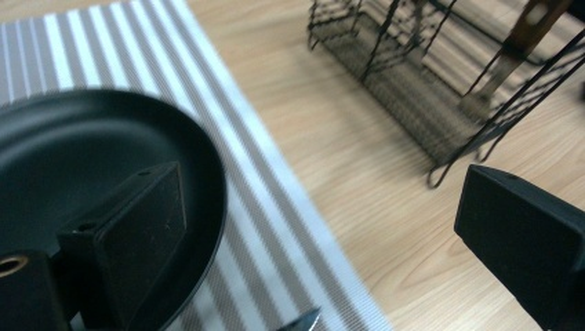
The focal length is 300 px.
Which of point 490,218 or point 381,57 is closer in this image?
point 490,218

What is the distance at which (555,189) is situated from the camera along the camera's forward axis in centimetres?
26.4

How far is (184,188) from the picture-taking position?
0.732 ft

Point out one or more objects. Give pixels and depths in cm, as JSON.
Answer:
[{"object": "pan", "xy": [83, 171], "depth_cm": 22.5}, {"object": "rack", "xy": [427, 76], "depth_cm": 33.0}]

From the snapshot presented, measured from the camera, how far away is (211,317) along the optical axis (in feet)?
0.618

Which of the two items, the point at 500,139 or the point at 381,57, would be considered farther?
the point at 381,57

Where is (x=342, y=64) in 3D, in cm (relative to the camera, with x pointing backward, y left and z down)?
(-33.1, -5.6, -11.3)

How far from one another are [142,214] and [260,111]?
0.732ft

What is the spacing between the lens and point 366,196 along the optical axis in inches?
9.65

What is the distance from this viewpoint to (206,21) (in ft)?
1.153

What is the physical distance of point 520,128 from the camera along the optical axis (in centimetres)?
30.1

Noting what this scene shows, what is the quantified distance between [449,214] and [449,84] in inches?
6.25

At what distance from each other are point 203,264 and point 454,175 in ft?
0.723

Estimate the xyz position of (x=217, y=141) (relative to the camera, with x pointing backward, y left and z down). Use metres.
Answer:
(-0.261, 0.066, -0.021)

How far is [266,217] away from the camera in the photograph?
228 mm

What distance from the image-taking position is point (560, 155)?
287mm

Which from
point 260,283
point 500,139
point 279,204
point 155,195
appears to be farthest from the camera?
point 500,139

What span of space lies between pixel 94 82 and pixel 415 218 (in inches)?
12.46
